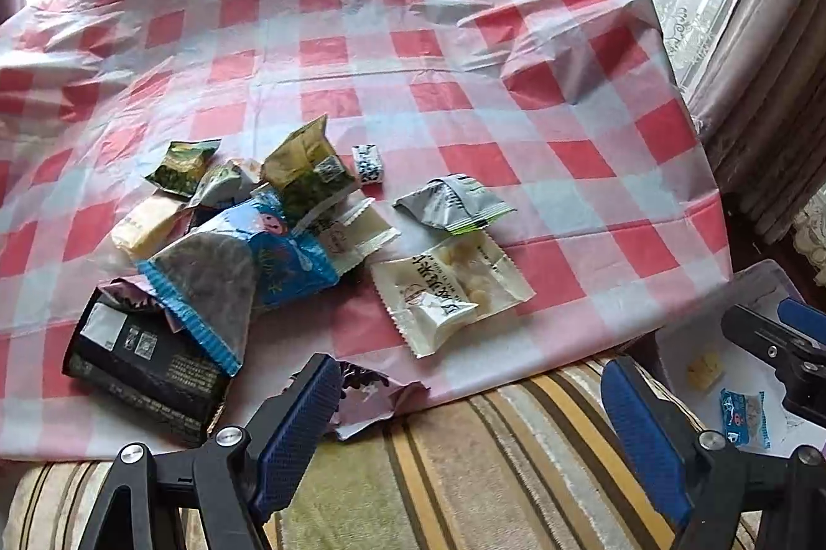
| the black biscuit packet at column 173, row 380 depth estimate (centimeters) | 14.9 |
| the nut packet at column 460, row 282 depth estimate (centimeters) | 22.3 |
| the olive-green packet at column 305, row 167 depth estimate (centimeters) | 19.1 |
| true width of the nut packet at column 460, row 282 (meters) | 0.049 |
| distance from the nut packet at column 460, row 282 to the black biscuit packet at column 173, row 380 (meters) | 0.175 |
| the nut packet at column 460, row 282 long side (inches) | 3.2 |
